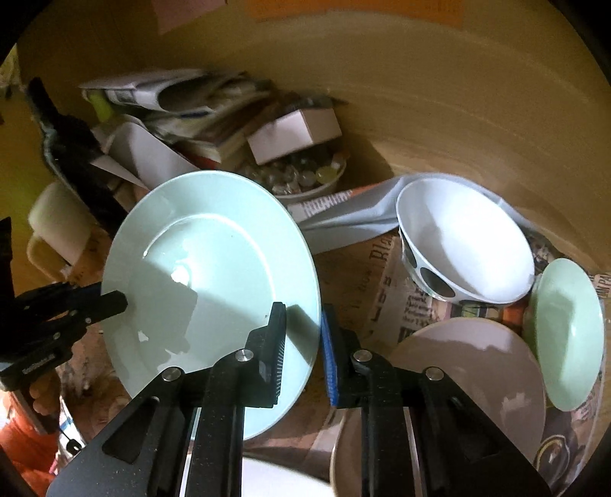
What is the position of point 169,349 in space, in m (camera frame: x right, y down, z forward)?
(-0.094, 0.069, 0.143)

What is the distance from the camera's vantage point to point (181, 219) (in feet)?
0.53

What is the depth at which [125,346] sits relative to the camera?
0.450 feet

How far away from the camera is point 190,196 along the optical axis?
0.513ft

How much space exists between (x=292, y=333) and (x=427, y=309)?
126 millimetres

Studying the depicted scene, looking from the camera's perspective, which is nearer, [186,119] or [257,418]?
[257,418]

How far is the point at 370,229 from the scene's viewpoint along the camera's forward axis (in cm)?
22.1

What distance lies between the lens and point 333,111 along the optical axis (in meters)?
0.21

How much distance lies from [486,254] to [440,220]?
6.2 centimetres

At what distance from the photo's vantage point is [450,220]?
211 mm

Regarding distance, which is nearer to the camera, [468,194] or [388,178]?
[468,194]

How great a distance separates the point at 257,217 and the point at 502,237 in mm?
228

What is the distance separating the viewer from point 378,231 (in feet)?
0.72

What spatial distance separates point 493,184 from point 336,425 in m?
0.27

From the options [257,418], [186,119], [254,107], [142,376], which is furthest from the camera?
[254,107]

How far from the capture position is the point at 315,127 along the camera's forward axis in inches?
7.48

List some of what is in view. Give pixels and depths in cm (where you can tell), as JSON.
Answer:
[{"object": "pinkish-grey plate", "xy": [470, 375]}, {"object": "white box", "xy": [294, 134], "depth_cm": 19.0}, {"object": "small green plate", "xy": [569, 329]}]

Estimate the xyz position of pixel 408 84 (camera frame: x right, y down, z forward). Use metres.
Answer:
(0.099, -0.154, 0.157)
